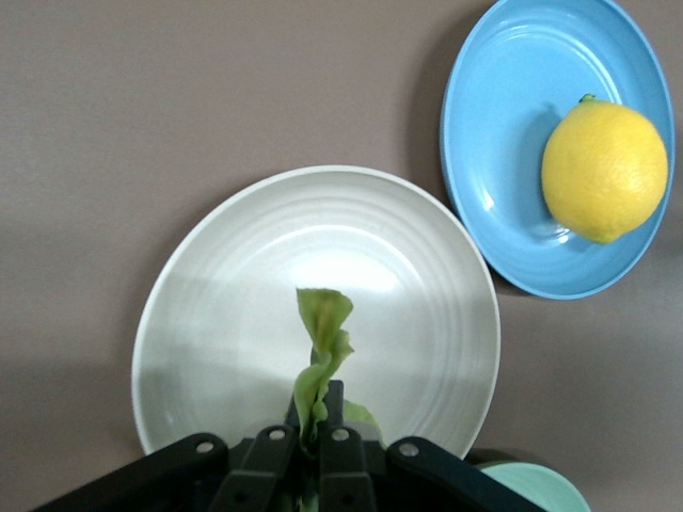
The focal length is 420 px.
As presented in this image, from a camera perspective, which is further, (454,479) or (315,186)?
(315,186)

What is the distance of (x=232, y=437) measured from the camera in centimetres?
20.5

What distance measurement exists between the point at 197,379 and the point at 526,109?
0.255 meters

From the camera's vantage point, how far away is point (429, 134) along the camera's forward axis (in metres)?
0.249

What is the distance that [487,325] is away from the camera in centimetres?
24.1

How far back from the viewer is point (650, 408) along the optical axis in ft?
1.103

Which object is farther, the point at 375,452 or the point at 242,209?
the point at 242,209

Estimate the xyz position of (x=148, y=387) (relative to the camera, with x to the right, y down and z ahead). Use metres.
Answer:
(-0.085, 0.055, 0.178)

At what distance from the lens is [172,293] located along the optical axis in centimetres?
18.2

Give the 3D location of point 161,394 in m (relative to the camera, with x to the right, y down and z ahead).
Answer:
(-0.082, 0.060, 0.184)

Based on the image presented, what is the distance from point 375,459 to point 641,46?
32.4cm

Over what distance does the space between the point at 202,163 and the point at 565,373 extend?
28.2 cm

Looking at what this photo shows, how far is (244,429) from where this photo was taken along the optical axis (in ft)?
0.681

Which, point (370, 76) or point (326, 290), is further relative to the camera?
point (370, 76)

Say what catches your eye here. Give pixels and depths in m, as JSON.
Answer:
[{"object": "beige plate", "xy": [213, 320], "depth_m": 0.202}, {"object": "lettuce", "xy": [320, 347], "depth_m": 0.135}, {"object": "lemon", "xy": [603, 171], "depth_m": 0.232}, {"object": "blue plate", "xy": [502, 139], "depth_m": 0.262}]

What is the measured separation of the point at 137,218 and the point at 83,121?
0.157 feet

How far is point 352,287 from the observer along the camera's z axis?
23.0cm

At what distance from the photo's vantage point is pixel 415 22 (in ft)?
0.794
